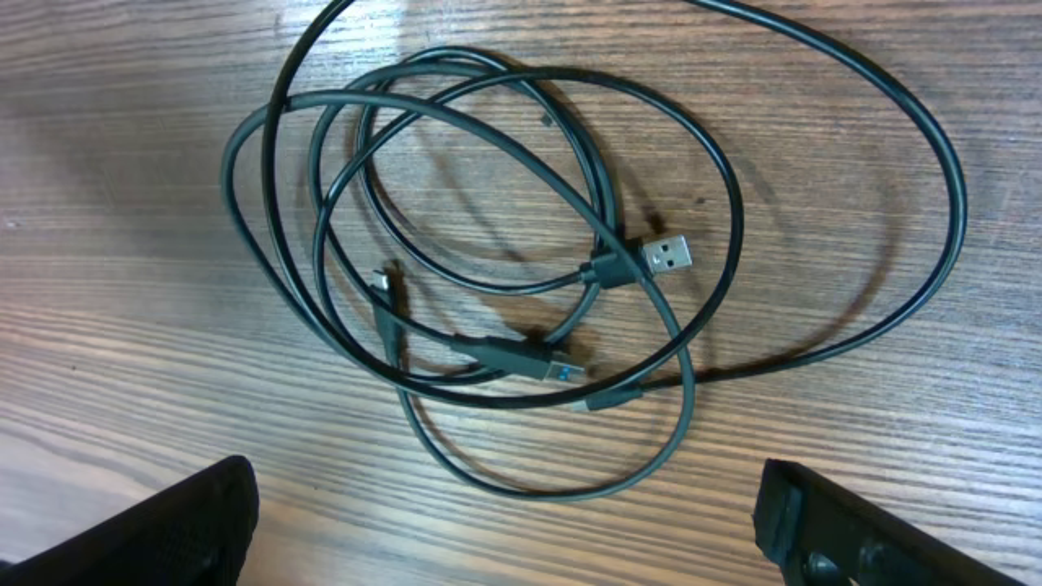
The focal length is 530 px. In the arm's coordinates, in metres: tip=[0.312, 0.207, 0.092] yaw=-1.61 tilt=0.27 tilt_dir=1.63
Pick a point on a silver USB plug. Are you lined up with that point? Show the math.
Silver USB plug: at (666, 258)
Going straight down, the gripper lands at: (591, 278)
Gap right in the picture ≈ 0.023 m
Gap up in the picture ≈ 0.010 m
Picture right, in the arm's axes = (cos(yaw), sin(yaw)) = (cos(-1.61), sin(-1.61)) = (-0.039, -0.999)
Picture up, in the arm's axes = (-sin(yaw), cos(yaw)) = (0.999, -0.039)
Move = gap right × picture right + gap up × picture up = 0.023 × (-0.039, -0.999) + 0.010 × (0.999, -0.039) = (0.009, -0.023) m
Goal = tip + move = (0.312, 0.207) + (0.009, -0.023) = (0.321, 0.184) m
Distance to move = √(0.009² + (-0.023)²) = 0.025 m
Lined up (within 0.02 m)? 0.025 ≥ 0.02, so no
